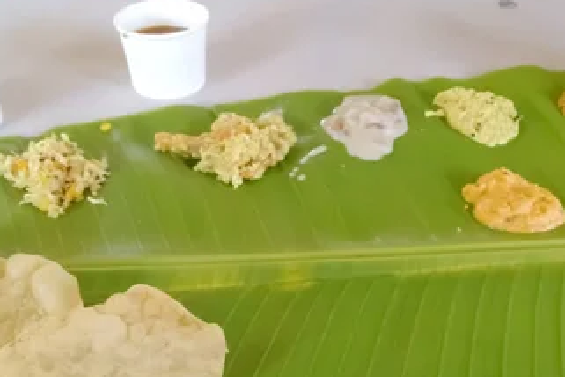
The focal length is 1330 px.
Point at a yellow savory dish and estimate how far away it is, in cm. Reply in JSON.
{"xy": [233, 147], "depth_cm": 75.3}
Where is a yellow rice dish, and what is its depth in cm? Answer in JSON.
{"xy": [53, 173], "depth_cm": 73.6}
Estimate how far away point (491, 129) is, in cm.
77.7
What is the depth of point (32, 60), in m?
0.88
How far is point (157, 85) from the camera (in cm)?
82.5
